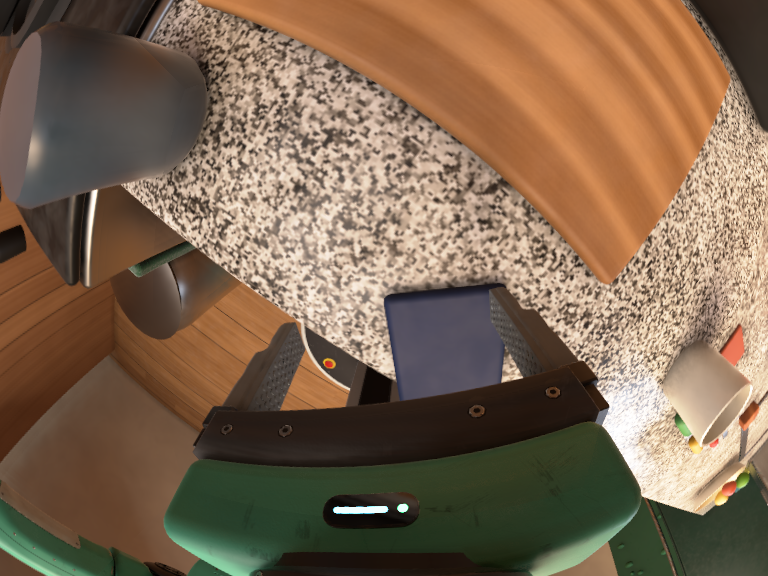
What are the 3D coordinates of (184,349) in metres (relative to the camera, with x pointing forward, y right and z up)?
(1.524, -1.250, -0.385)

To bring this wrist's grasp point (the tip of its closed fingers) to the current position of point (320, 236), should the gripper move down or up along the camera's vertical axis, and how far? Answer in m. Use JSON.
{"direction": "up", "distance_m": 0.055}

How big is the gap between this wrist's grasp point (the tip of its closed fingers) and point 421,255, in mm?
59

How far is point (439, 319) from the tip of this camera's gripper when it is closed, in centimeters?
5.4

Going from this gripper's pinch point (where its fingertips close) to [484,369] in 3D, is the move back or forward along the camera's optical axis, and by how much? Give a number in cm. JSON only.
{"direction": "forward", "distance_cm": 5.6}

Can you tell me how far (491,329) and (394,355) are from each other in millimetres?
76

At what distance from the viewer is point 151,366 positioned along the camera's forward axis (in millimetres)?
1659

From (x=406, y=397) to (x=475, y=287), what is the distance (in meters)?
0.111

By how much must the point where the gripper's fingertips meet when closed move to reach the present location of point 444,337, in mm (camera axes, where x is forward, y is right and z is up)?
(47, 39, -17)

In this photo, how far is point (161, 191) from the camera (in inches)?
7.73

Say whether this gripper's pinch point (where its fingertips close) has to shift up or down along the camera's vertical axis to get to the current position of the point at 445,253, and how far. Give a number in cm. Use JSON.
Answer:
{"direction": "up", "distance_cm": 4.3}

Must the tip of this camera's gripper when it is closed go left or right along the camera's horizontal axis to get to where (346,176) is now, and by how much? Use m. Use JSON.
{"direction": "left", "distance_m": 0.030}

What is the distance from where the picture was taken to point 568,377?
66mm

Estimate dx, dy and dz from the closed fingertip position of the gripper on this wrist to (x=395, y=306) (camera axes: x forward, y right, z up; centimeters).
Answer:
(4.1, 0.3, 0.6)

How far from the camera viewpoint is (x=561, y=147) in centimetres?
14.5

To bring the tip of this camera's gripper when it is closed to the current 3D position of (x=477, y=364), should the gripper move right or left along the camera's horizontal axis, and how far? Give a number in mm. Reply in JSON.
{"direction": "right", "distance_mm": 69}

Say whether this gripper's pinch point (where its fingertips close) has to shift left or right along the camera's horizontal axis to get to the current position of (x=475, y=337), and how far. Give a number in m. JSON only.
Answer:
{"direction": "right", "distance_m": 0.063}

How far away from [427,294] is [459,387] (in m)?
0.089

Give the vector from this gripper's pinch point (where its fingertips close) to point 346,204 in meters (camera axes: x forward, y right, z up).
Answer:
(0.028, -0.030, 0.075)

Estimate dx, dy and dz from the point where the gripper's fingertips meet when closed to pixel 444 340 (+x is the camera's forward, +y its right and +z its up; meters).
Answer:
(0.048, 0.040, -0.020)
